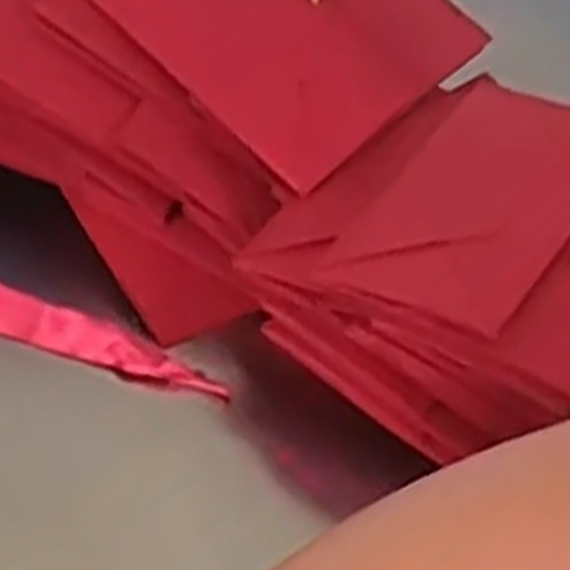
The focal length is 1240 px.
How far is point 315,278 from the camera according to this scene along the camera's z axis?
1.471 ft

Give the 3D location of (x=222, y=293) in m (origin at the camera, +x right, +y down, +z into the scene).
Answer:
(-0.025, 0.003, 0.492)

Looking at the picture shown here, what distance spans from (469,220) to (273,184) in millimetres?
78

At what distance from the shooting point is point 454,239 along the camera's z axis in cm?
45.0

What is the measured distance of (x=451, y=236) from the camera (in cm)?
45.2

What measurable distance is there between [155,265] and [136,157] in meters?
0.044

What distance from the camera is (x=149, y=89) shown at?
49.4 centimetres

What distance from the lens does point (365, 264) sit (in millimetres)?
445

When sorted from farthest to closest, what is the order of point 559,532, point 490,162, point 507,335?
point 490,162 → point 507,335 → point 559,532

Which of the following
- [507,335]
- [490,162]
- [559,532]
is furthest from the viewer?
[490,162]

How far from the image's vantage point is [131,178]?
49.6 centimetres

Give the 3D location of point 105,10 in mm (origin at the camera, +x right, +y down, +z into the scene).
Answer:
(-71, -109, 497)

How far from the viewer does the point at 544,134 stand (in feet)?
1.658

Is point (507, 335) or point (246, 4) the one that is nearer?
point (507, 335)

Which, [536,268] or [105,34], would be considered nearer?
[536,268]

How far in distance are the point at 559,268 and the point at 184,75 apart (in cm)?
16.3

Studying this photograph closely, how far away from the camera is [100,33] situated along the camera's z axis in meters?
0.495

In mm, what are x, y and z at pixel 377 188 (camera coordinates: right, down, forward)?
(35, -37, 487)

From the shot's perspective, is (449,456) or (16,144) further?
(16,144)

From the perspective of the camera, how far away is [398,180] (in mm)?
489

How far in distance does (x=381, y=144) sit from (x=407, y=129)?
14 millimetres

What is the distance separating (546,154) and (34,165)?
7.95 inches

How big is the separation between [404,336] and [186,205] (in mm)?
115
